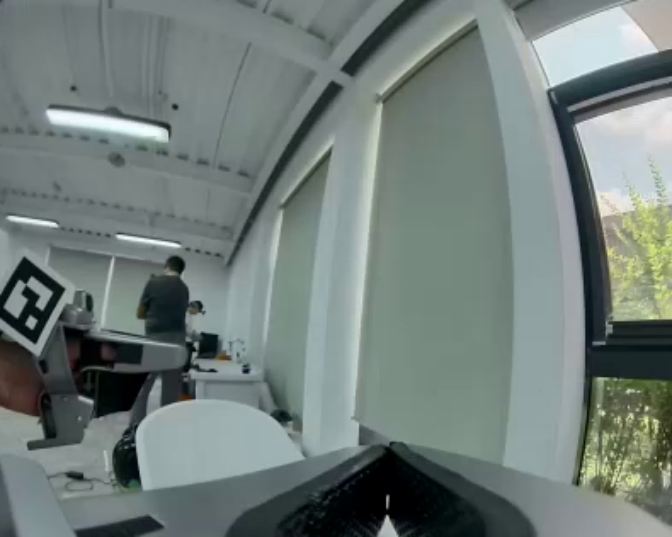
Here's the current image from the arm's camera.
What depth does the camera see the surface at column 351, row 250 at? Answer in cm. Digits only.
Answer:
123.5
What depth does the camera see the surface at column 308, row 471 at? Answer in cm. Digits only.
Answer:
7.0
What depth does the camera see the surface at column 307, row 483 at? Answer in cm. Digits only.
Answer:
6.2
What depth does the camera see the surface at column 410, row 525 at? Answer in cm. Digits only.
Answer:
6.4
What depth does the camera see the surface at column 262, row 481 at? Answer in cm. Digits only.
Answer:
6.3
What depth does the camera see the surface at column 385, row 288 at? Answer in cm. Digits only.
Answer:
106.7
